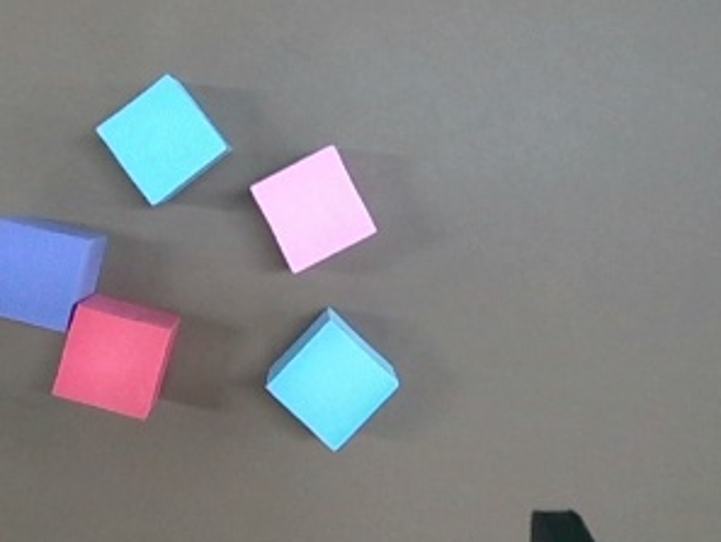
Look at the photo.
(1) I'm curious, is the red block at (120, 343) wider than 3.7cm? Return a boolean.
Solution: True
(2) Please state how far the purple block at (44, 263) has to travel left/right, up/down and forward/back, in directions relative to the camera, to get to the red block at (120, 343). [cm]
Solution: 4.7cm to the right / 5.0cm down / 0.0cm back
